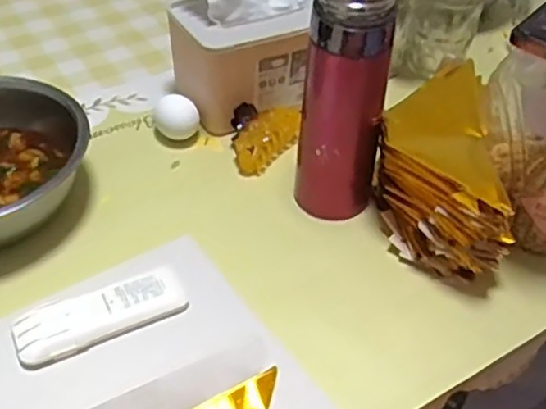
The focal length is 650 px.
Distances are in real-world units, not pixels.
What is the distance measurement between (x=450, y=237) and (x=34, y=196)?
35.3 cm

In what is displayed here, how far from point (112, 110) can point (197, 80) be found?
0.379ft

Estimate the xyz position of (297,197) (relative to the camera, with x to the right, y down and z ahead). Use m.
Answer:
(0.022, -0.006, 0.583)

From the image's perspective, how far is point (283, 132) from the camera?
0.628m

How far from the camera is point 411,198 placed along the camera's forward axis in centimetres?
52.2

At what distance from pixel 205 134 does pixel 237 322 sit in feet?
0.776

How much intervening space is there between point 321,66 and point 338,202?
0.412ft

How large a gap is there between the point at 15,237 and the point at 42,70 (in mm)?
251

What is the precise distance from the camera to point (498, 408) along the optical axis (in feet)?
2.598

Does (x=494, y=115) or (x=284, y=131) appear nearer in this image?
(x=494, y=115)

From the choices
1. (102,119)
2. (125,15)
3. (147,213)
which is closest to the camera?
(147,213)

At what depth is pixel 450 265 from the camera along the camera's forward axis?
52.3 cm

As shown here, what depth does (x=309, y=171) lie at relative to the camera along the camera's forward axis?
1.817 ft

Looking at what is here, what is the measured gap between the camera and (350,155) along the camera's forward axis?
53.5cm

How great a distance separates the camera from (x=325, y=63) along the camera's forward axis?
19.37 inches

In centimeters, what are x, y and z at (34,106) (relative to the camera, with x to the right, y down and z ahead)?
(-24.2, -9.9, 65.2)

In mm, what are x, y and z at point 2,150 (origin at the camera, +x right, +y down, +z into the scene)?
(-255, -51, 604)

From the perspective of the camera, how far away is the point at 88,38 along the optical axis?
78.9 cm

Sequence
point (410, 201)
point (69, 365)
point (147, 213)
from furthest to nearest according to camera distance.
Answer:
1. point (147, 213)
2. point (410, 201)
3. point (69, 365)

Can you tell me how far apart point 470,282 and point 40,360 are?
0.332m

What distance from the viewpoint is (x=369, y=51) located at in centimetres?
47.8

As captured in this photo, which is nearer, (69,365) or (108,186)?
(69,365)

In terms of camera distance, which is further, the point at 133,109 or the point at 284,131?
the point at 133,109
